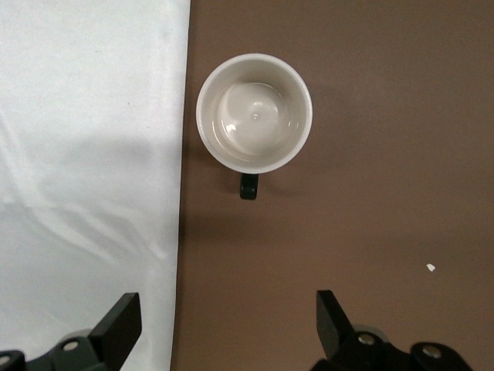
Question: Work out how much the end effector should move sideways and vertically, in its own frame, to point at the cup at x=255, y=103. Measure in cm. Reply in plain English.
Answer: Aligning the claw with the cup at x=255, y=103 in the end effector's frame takes 1.9 cm to the right and 12.9 cm up.

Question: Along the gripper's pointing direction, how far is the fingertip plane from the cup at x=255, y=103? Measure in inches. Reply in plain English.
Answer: The fingertips would draw even with the cup at x=255, y=103 after a forward move of 6.8 in.

